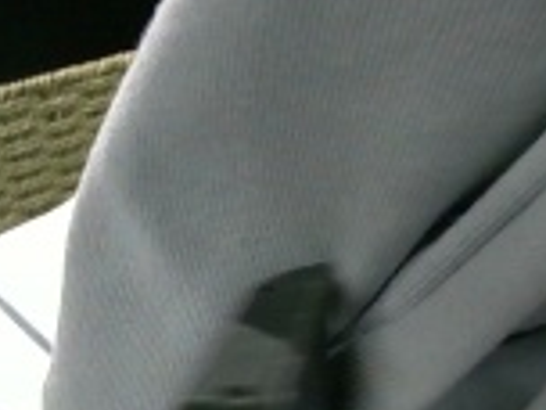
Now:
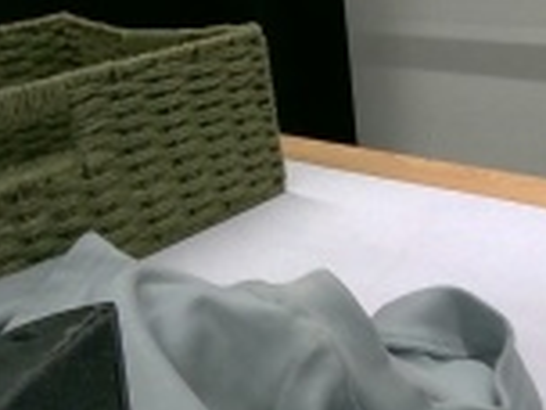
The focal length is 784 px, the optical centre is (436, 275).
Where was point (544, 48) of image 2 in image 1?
out of view
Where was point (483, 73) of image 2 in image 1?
out of view
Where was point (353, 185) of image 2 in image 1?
out of view
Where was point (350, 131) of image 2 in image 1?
hidden
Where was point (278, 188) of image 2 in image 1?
out of view
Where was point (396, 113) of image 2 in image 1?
out of view
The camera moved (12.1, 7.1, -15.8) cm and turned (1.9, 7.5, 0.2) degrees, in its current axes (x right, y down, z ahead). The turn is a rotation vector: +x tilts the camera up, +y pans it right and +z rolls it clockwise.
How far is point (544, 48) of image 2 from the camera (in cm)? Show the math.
Same point in image 1: out of view, so can't triangulate
Depth by eye ≈ 150.5 cm
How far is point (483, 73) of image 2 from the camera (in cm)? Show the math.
Same point in image 1: out of view, so can't triangulate
Depth by eye ≈ 159.9 cm
